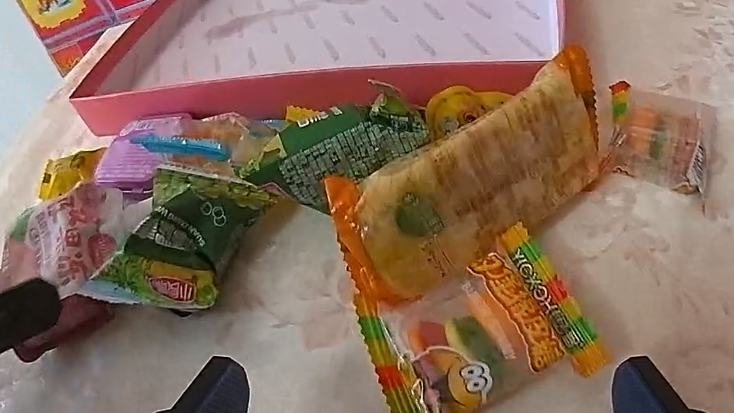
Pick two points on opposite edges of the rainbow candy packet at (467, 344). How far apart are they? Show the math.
Real size ≈ 5.7 cm
Edges: (379, 381), (575, 300)
Size in the image = √((575 − 379)² + (381 − 300)²) = 212 px
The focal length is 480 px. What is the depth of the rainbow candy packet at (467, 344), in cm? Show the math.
Distance = focal length × real size / size in the image = 480 × 5.7 / 212 = 12.9 cm
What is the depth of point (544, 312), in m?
0.123
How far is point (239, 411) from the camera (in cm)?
10.2
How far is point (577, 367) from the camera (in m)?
0.118
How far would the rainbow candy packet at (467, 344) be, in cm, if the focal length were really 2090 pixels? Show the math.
Distance = focal length × real size / size in the image = 2090 × 5.7 / 212 = 56.2 cm
